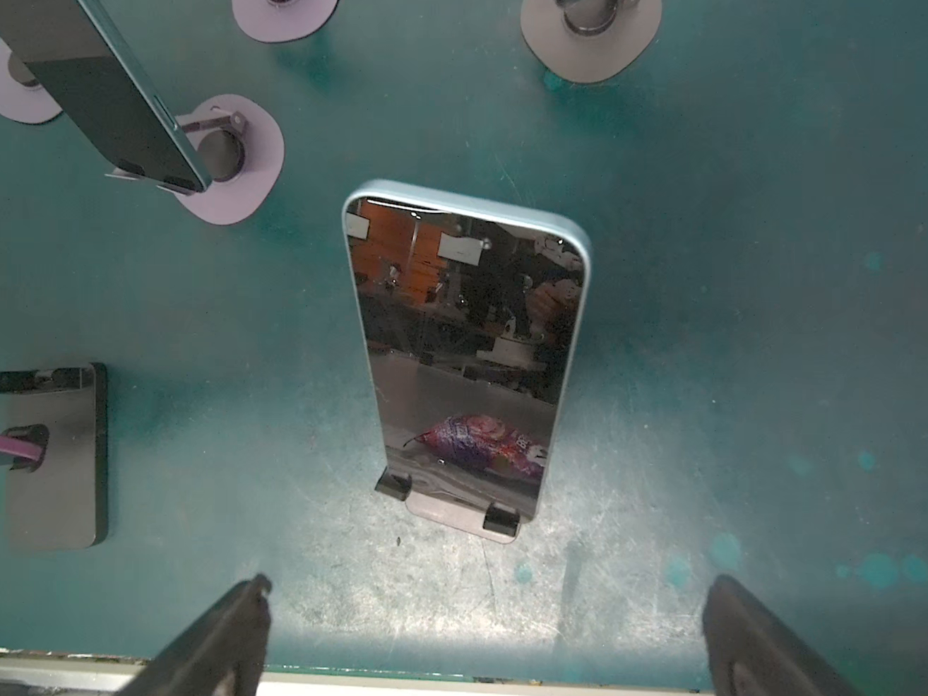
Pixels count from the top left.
1. What is the round-based phone stand @ (592, 35)'s position relative to the fingertips, in the tool frame? Reply in plain English.
2.7 inches to the right, 4.4 inches up and 11.3 inches forward in the gripper frame.
2. How far above or below the gripper's pointing line does the lilac round stand @ (272, 23) sit in the in-hand camera? Reply in plain English.
Looks like 4.9 inches up.
3. How far ahead, along the approach direction, is the lilac round stand @ (272, 23) from the gripper fingers? Reply in plain English.
Around 13.1 inches to go.
4. I'm aiming for the lilac round stand @ (272, 23): left or right from here? Reply in plain English.
Left, I think.
